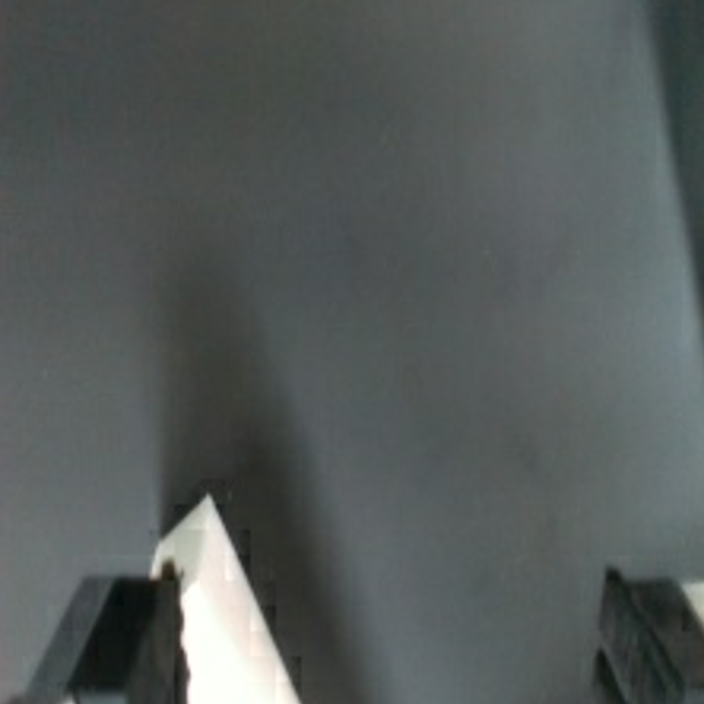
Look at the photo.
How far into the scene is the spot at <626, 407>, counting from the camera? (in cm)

Approx. 18.2 cm.

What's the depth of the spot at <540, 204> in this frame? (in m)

Approx. 0.165 m.

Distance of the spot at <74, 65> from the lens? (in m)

Approx. 0.143 m.

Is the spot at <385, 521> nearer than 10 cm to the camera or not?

Nope.

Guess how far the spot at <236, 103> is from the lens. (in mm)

Approx. 150 mm.

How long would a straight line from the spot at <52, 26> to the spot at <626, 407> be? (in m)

Approx. 0.199 m.

